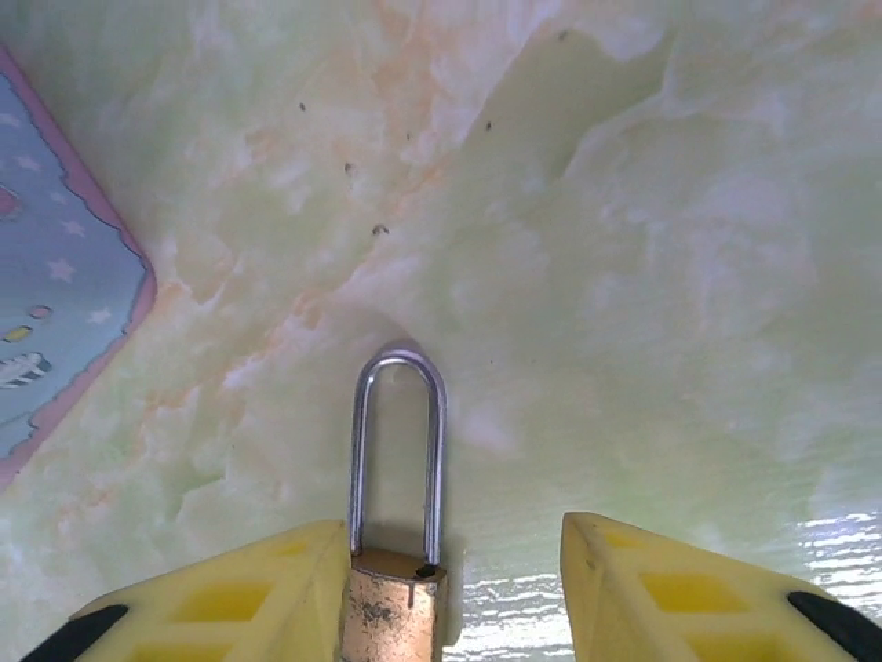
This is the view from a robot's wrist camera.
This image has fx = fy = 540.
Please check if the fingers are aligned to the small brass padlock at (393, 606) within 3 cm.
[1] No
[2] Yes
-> [1] No
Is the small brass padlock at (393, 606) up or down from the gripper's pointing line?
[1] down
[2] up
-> [1] down
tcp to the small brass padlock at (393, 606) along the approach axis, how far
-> 19 mm
